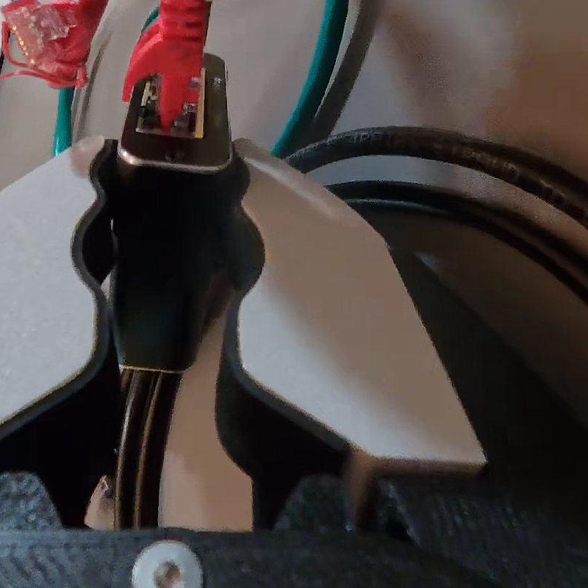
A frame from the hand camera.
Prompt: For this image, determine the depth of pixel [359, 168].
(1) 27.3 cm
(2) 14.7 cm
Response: 2

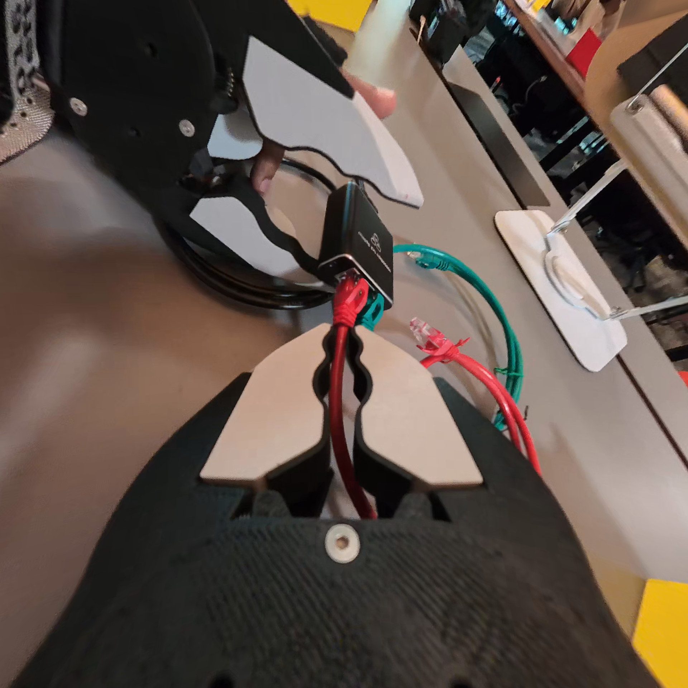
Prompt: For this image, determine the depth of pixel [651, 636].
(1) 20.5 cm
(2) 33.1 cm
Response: 1

